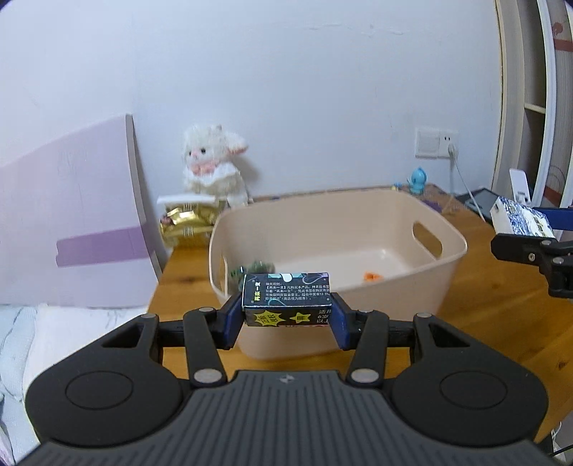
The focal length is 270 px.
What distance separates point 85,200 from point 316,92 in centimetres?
67.2

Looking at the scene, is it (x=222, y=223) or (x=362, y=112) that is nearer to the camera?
(x=222, y=223)

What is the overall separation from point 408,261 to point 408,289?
0.190 m

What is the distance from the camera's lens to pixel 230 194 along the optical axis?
589 millimetres

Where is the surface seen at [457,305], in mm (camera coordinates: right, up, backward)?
(254, -106, -334)

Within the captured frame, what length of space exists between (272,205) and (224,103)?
0.371 metres

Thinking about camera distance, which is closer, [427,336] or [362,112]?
[427,336]

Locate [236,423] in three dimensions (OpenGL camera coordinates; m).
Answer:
(-0.011, -0.038, -0.044)

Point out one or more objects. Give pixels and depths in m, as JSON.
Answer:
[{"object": "beige plastic basket", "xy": [444, 262], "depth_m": 0.242}, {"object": "white plush toy", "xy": [215, 165], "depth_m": 0.562}, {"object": "wooden table", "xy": [501, 315], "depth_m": 0.294}, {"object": "blue figurine", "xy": [418, 180], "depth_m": 0.675}, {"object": "small dark box", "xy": [287, 299], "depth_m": 0.131}, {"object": "gold packet", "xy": [186, 224], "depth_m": 0.506}]

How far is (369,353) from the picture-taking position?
0.071 metres

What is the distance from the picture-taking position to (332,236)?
43.3 centimetres

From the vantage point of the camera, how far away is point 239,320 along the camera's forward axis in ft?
0.404

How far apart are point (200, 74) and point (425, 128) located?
25.25 inches

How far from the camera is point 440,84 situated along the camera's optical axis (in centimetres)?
61.6

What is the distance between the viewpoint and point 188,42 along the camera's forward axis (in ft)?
1.640

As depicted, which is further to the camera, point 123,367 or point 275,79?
point 275,79

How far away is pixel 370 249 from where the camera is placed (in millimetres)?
454

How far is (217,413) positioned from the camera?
46mm
